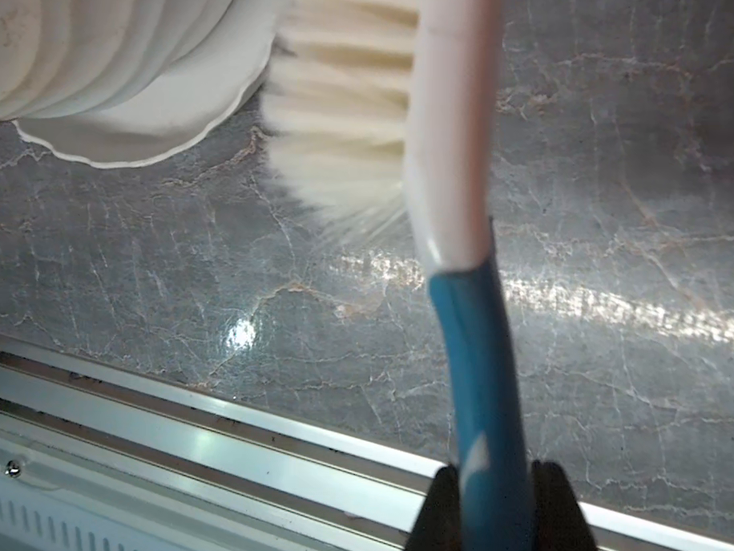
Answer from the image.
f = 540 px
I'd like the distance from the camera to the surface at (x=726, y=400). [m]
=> 0.181 m
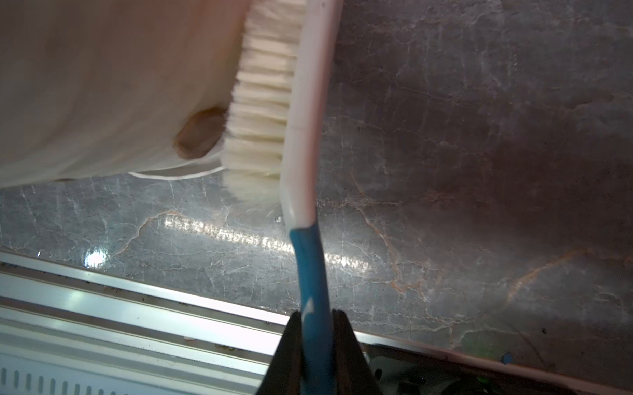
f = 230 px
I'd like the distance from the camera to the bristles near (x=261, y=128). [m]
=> 0.076 m
